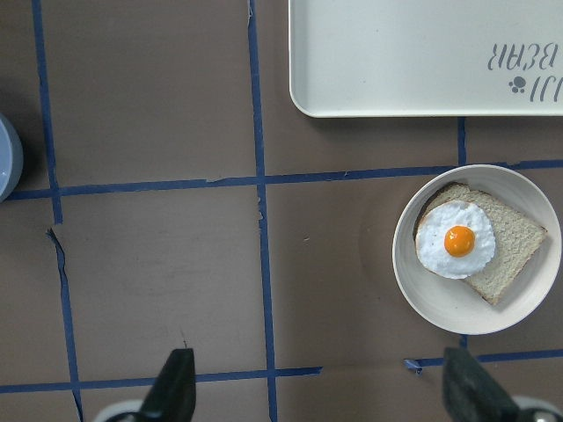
Operator: How big is the sideways gap from the hand to the plate at (444, 301), and which way?
Robot: 7.1 inches right
Operator: how far r the fingers from the fried egg
Robot: 13.7 inches
Operator: Looking at the image, how far left or right of the fingertips is the bread?
Robot: 10.2 inches right
Operator: Along the approach direction, how far is the plate at (444, 301) past the fingertips?
Robot: 12.9 inches
